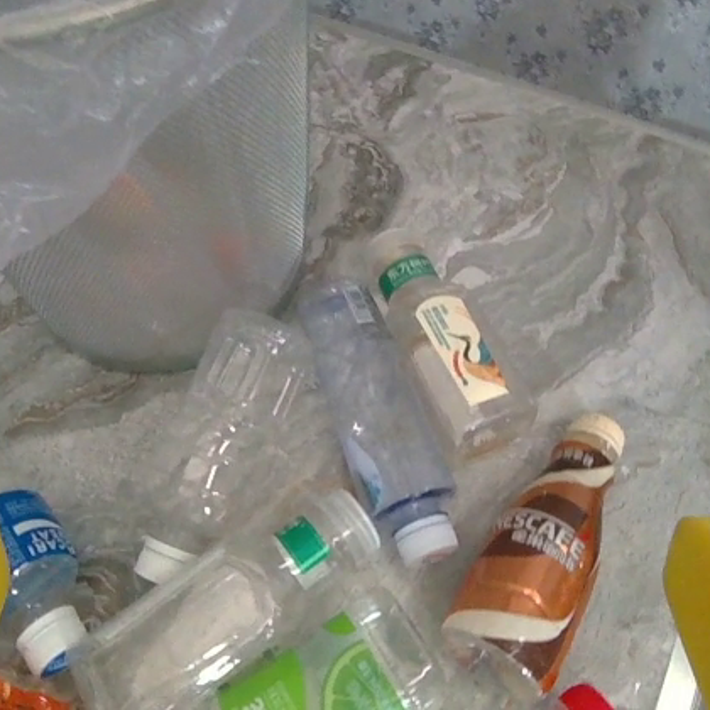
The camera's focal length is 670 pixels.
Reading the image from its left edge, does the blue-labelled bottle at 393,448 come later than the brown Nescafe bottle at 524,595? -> no
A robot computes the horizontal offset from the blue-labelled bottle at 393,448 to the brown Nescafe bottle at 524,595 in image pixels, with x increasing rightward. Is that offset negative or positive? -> positive
